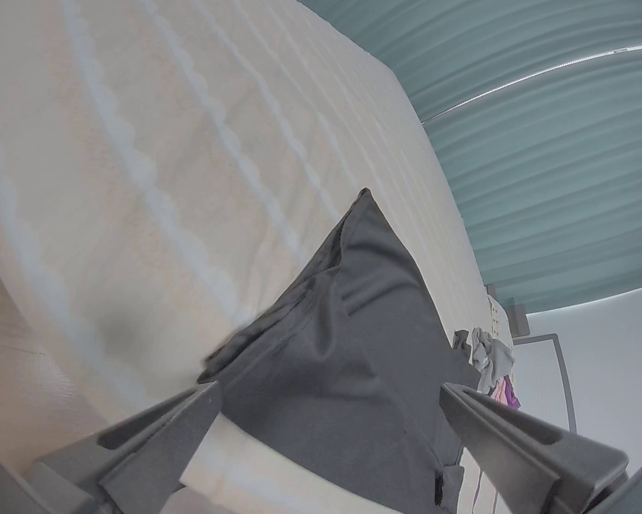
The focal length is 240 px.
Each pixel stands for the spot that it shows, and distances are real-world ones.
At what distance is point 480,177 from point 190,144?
1746 mm

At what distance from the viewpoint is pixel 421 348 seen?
0.328m

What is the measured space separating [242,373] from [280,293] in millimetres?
65

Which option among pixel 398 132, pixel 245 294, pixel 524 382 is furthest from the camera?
pixel 524 382

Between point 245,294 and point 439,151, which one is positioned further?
point 439,151

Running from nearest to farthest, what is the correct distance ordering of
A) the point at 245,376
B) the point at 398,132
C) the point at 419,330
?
the point at 245,376 < the point at 419,330 < the point at 398,132

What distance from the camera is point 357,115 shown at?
40.8cm

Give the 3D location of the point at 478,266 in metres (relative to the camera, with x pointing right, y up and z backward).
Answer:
(1.247, -0.061, -1.673)

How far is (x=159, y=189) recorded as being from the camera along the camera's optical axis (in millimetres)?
127

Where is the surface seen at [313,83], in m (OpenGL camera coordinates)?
(-0.013, 0.259, -0.317)

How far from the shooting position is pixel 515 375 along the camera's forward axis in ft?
3.942

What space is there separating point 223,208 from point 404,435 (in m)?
0.305

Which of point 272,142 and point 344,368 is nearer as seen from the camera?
point 344,368

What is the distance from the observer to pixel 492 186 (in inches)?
53.80

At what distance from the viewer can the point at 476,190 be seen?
143.0 cm

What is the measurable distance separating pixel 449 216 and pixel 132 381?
1.027m

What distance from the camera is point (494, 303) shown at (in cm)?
135.5

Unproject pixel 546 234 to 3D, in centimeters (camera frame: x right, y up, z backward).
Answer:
(160.2, 18.9, -129.9)

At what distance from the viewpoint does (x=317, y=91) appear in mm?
319

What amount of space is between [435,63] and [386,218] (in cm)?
155.2

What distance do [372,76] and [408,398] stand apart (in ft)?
2.880

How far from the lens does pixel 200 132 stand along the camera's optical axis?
0.515 ft

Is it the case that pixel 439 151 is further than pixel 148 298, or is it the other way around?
pixel 439 151
